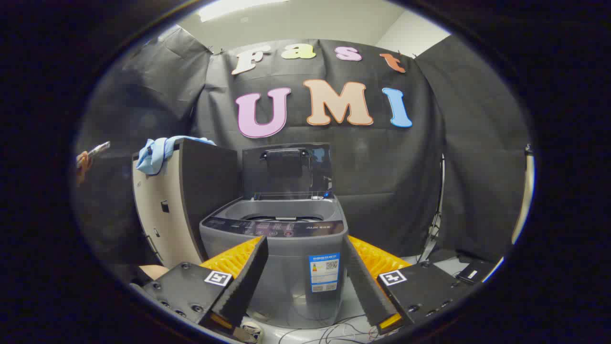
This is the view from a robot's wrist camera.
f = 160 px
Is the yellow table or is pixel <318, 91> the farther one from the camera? Not in this picture.
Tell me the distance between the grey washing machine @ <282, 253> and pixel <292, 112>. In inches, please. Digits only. 25.6
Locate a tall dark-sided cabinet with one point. <183, 201>
